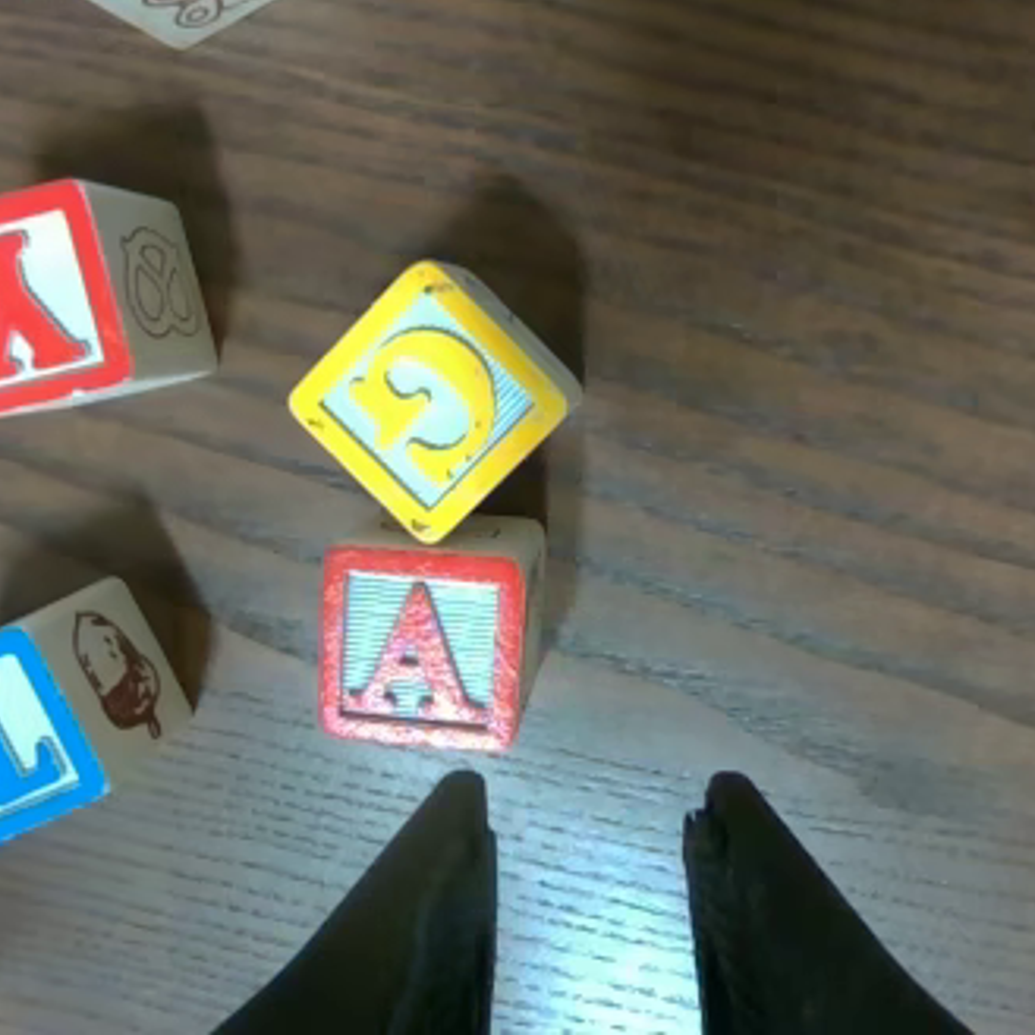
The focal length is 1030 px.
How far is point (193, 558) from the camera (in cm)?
18.3
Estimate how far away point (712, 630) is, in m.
0.18
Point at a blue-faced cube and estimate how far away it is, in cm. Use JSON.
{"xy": [20, 721], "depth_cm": 15.7}
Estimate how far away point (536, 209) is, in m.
0.17
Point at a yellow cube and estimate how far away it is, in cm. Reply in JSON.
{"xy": [438, 391], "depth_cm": 14.5}
